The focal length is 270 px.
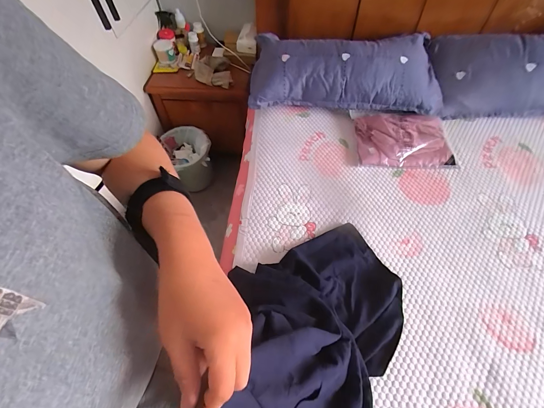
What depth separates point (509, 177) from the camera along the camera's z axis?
0.89 meters

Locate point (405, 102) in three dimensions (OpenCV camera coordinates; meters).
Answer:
(0.475, -0.361, 0.948)

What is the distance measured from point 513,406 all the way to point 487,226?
44.9 cm

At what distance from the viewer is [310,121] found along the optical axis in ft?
3.34

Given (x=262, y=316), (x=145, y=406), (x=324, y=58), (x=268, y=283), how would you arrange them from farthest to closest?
(x=324, y=58), (x=268, y=283), (x=262, y=316), (x=145, y=406)

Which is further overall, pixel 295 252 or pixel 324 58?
pixel 324 58

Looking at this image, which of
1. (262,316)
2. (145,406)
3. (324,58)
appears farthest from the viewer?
(324,58)

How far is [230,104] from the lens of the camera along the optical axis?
126.4cm

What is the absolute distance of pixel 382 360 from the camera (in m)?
0.59

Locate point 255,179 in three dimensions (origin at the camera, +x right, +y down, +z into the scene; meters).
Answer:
(-0.055, -0.082, 0.883)

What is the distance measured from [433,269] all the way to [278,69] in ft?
2.70

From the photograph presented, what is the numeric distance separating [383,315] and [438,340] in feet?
0.45

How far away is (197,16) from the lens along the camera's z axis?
1.22 metres

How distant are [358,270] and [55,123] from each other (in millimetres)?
674

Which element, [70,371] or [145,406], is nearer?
[70,371]

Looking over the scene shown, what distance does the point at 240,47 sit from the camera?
4.047ft

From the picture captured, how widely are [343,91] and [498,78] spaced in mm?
559

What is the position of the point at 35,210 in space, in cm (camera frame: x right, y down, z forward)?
(-13.0, 0.4, 14.6)

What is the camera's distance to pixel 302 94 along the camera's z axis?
3.227 feet

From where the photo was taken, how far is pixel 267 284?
0.62m

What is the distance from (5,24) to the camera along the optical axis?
0.480ft

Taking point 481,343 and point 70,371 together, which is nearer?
point 70,371

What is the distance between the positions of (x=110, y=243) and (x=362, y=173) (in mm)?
825
